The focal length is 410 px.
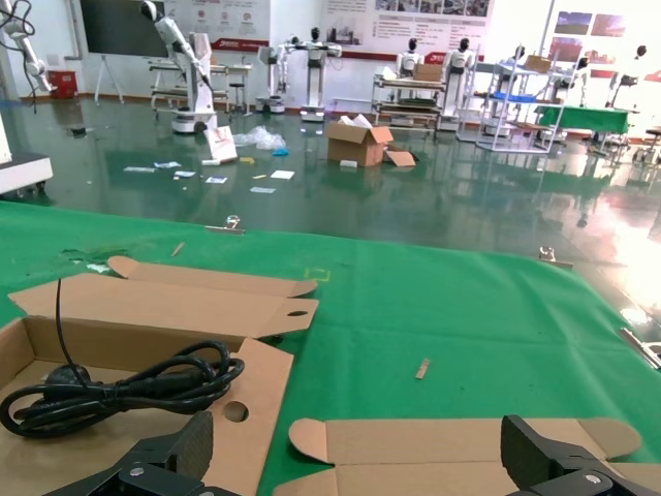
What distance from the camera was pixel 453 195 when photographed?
3.412 meters

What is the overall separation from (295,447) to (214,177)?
337.5 cm

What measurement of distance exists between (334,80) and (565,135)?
3255 millimetres

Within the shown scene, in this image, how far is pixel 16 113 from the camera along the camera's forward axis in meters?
4.831

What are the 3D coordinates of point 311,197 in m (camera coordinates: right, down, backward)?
(-0.167, -0.414, -3.180)

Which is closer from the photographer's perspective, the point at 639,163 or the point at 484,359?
the point at 484,359

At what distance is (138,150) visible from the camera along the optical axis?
395.1 cm

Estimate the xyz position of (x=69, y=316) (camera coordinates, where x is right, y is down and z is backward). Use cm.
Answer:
(-26.3, 6.6, -40.1)

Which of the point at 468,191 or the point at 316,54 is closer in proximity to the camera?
the point at 468,191

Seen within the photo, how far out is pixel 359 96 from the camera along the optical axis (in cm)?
555.3

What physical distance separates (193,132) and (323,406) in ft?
15.678

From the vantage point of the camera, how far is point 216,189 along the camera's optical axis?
319.8 centimetres

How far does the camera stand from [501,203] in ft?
10.843

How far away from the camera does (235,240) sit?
0.717m

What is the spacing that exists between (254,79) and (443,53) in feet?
8.404

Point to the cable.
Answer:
(115, 391)

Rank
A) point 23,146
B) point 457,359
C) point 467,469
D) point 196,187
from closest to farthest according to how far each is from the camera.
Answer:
point 467,469
point 457,359
point 196,187
point 23,146

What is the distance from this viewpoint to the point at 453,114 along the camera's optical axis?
5234 millimetres
